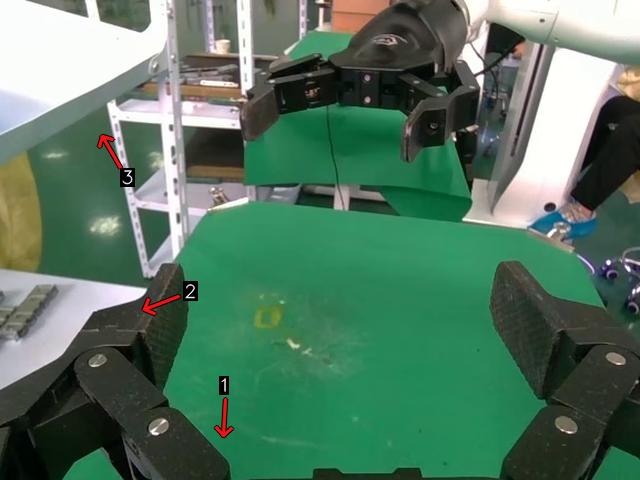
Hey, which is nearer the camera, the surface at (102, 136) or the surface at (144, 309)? Looks like the surface at (144, 309).
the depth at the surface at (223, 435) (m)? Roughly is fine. 0.43 metres from the camera.
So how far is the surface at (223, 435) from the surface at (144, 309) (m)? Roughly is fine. 0.35 metres or so.
